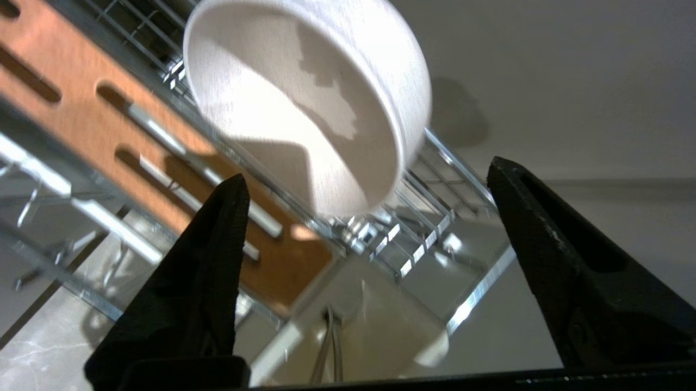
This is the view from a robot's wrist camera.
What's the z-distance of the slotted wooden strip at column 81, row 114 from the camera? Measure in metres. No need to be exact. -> 0.16 m.
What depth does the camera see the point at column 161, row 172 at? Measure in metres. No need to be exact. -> 0.17 m.
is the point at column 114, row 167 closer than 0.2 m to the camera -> Yes.
